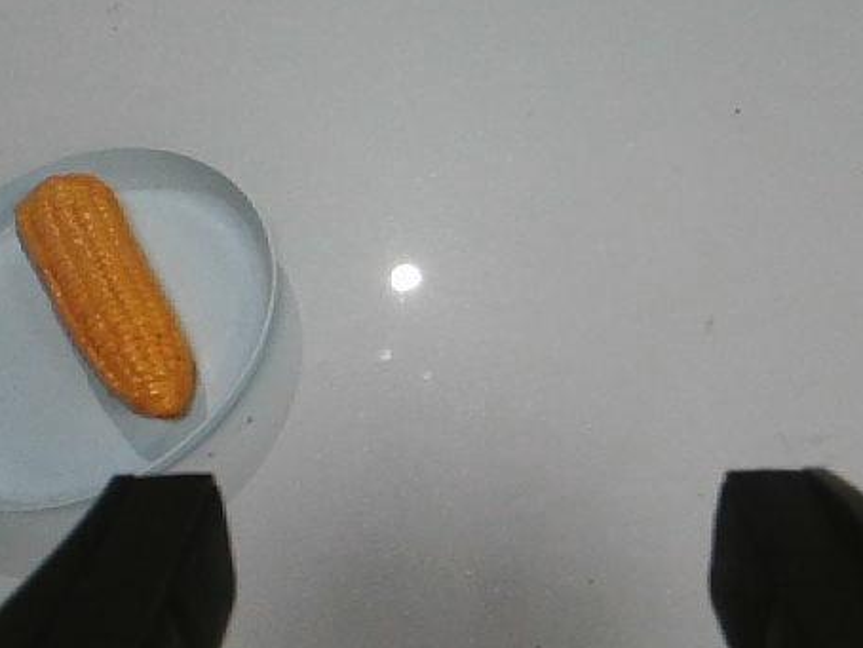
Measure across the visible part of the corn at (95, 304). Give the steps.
Physical size: about 4.2 cm
Edges: (61, 322), (154, 275)
Size in pixels = sqrt((154 - 61)^2 + (322 - 275)^2) = 104 px
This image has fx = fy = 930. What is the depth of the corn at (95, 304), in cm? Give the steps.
Depth = focal length * physical size / size in pixels = 930 * 4.2 / 104 = 37.6 cm
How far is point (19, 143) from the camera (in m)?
0.503
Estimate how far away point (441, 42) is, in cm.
49.8
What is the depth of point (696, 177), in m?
0.432
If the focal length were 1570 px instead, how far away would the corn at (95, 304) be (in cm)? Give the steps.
Depth = focal length * physical size / size in pixels = 1570 * 4.2 / 104 = 63.4 cm
